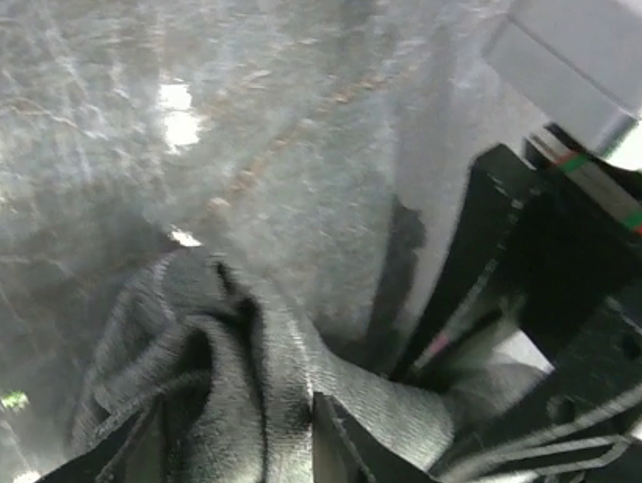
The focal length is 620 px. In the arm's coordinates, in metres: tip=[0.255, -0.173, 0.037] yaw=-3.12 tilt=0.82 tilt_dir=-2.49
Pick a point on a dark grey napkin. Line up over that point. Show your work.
Dark grey napkin: pixel (202, 333)
Spot straight below the gripper: (238, 411)
Gap right in the picture: about -0.001 m
Gap up in the picture: about 0.017 m
Picture right, in the arm's axes = (cos(yaw), sin(yaw)) = (cos(-3.12), sin(-3.12)) = (-1.000, -0.022)
Picture up, in the arm's axes = (-sin(yaw), cos(yaw)) = (0.022, -1.000)
Move = gap right * picture right + gap up * picture up = -0.001 * (-1.000, -0.022) + 0.017 * (0.022, -1.000) = (0.001, -0.017) m
New position = tip + move = (0.255, -0.173) + (0.001, -0.017) = (0.256, -0.190) m
Length of the move = sqrt(0.001^2 + (-0.017)^2) = 0.017 m
Lined up to begin with (within 0.02 m)? 0.017 < 0.02, so yes
